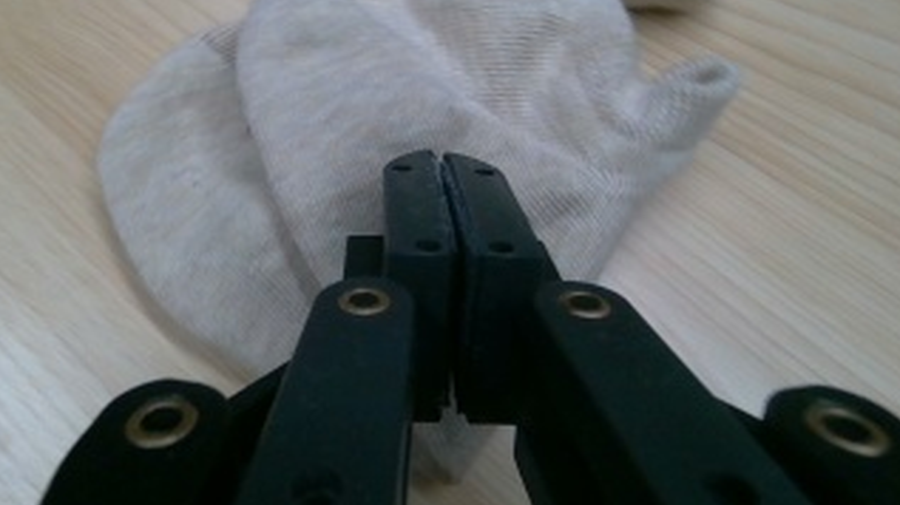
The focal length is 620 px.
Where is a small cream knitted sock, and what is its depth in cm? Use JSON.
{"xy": [404, 49], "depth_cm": 11.7}
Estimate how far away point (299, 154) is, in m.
0.101
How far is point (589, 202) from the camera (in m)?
0.101
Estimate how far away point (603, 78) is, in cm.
12.2
